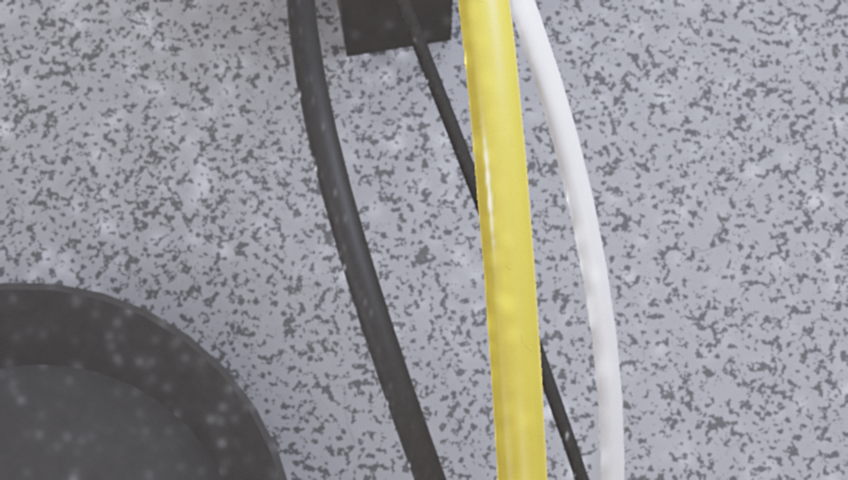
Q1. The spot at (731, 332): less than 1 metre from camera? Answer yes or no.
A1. Yes.

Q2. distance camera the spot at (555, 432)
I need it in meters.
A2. 0.739 metres.

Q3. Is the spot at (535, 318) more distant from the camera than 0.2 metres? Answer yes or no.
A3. Yes.

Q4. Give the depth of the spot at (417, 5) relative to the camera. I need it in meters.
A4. 0.746 metres.

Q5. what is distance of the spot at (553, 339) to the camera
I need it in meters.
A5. 0.751 metres.

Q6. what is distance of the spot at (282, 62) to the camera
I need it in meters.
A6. 0.789 metres.

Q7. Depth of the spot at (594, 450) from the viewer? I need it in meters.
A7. 0.737 metres.

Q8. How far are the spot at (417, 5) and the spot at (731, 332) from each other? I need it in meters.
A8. 0.204 metres.

